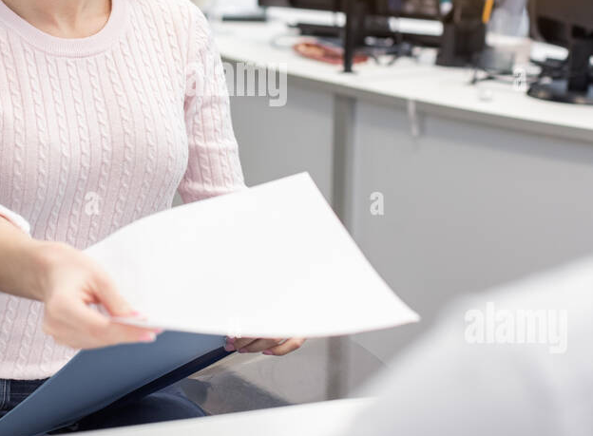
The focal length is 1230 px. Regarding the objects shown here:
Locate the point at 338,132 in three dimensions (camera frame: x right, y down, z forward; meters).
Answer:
(0.10, -0.21, 2.97)

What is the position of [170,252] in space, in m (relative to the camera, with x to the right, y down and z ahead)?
(-0.10, 0.03, 1.00)

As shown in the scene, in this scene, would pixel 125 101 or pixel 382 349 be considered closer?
pixel 125 101

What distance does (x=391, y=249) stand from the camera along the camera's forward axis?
2.87 m

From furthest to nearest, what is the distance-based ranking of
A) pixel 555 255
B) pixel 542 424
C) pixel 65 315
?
pixel 555 255, pixel 65 315, pixel 542 424

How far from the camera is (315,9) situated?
366cm

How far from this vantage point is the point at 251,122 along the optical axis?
325cm

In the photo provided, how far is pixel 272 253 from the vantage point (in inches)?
40.5

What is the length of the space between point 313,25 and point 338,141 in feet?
2.87

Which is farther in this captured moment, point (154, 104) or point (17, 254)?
point (154, 104)

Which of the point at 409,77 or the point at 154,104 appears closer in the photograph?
the point at 154,104

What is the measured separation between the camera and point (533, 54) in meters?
3.41

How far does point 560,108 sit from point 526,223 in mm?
264

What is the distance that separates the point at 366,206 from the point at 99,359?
6.21 ft

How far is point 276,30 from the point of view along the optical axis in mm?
3793

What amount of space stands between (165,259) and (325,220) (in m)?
0.17

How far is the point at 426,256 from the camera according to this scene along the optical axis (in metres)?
2.78

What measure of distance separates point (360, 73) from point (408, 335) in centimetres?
70

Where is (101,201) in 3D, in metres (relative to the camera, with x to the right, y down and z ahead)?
(-0.24, -0.02, 1.50)

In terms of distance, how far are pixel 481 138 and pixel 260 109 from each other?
29.5 inches

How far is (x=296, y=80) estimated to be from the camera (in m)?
3.07

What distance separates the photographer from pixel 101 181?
4.90 feet

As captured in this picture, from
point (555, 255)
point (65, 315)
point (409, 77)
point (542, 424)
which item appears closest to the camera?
point (542, 424)
